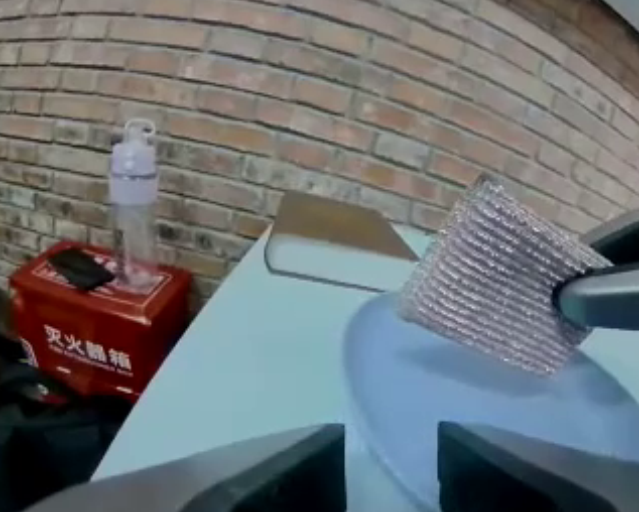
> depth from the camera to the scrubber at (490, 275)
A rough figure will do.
14cm.
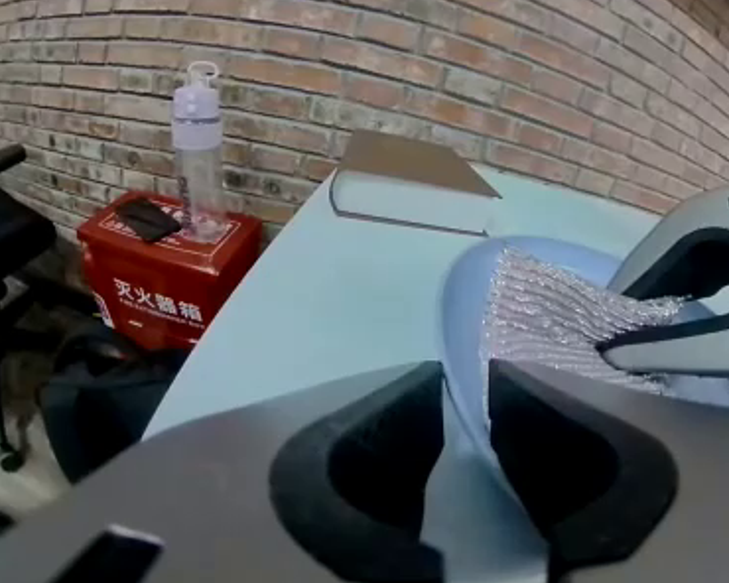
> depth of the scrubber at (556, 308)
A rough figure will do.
14cm.
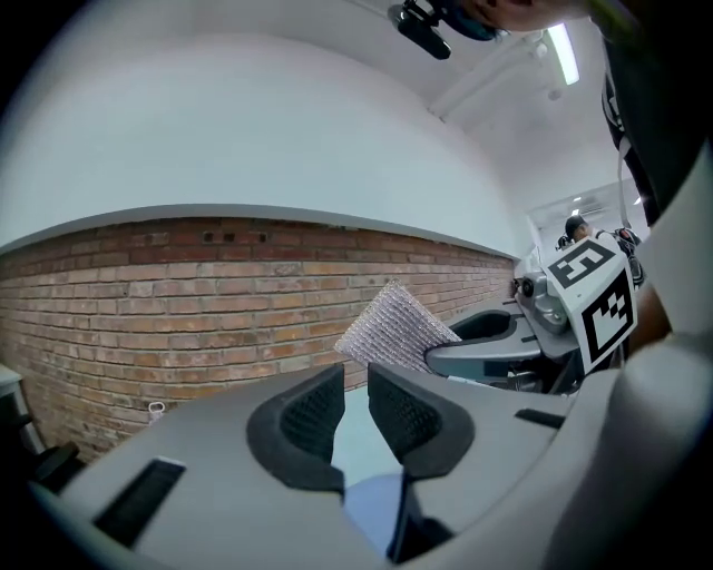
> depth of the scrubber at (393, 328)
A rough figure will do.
16cm.
